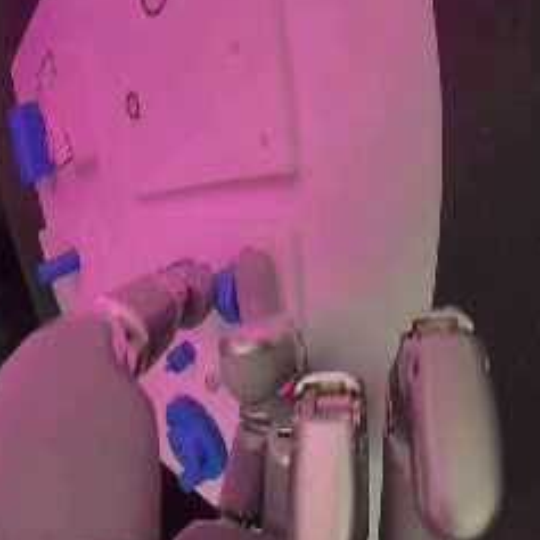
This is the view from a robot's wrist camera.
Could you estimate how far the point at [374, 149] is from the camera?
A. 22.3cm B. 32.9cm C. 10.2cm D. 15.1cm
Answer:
C
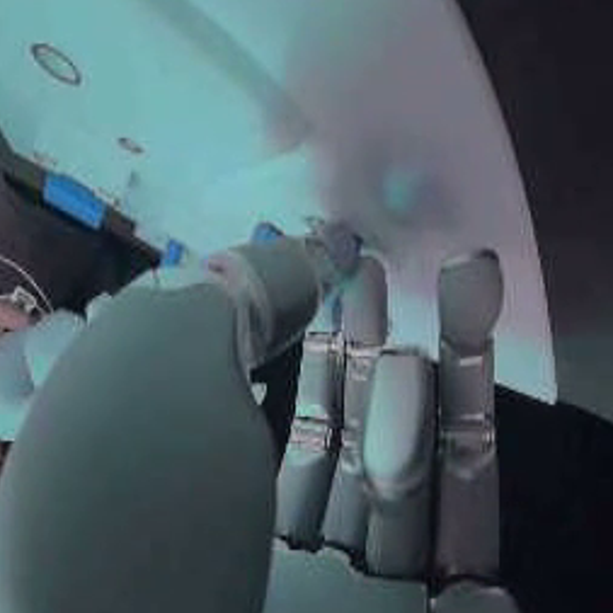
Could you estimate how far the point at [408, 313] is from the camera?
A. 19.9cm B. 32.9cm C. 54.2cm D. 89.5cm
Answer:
A
